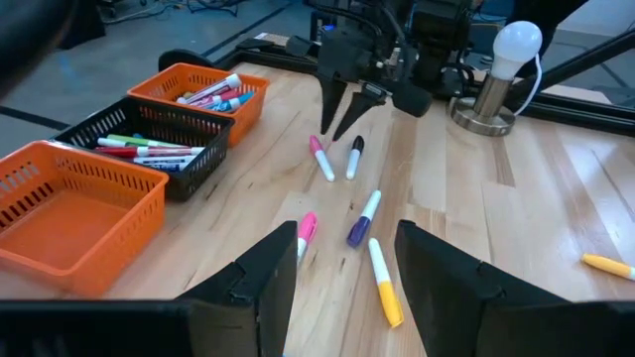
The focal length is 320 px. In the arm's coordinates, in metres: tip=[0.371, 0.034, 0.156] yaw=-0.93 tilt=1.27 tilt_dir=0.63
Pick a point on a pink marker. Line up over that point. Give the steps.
Pink marker: pixel (310, 221)
Going straight down, the gripper lands: below the picture
Offset right in the picture ≈ -0.016 m
Offset up in the picture ≈ 0.156 m
Picture right, in the arm's axes = (cos(yaw), sin(yaw)) = (cos(-0.93), sin(-0.93)) = (0.598, -0.802)
Picture up, in the arm's axes = (-sin(yaw), cos(yaw)) = (0.802, 0.598)
Move = offset right × picture right + offset up × picture up = -0.016 × (0.598, -0.802) + 0.156 × (0.802, 0.598) = (0.116, 0.106) m
Target = tip + move = (0.371, 0.034) + (0.116, 0.106) = (0.487, 0.140) m
Distance to move = √(0.116² + 0.106²) = 0.157 m
Lined up before moving (within 0.02 m)? 0.157 ≥ 0.02, so no
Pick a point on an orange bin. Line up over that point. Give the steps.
Orange bin: pixel (82, 202)
Going straight down, the gripper lands: below the picture
Offset right in the picture ≈ -0.250 m
Offset up in the picture ≈ 0.169 m
Picture right, in the arm's axes = (cos(yaw), sin(yaw)) = (cos(-0.93), sin(-0.93)) = (0.598, -0.802)
Picture up, in the arm's axes = (-sin(yaw), cos(yaw)) = (0.802, 0.598)
Move = offset right × picture right + offset up × picture up = -0.250 × (0.598, -0.802) + 0.169 × (0.802, 0.598) = (-0.014, 0.302) m
Target = tip + move = (0.371, 0.034) + (-0.014, 0.302) = (0.357, 0.336) m
Distance to move = √((-0.014)² + 0.302²) = 0.302 m
Lined up before moving (within 0.02 m)? 0.302 ≥ 0.02, so no
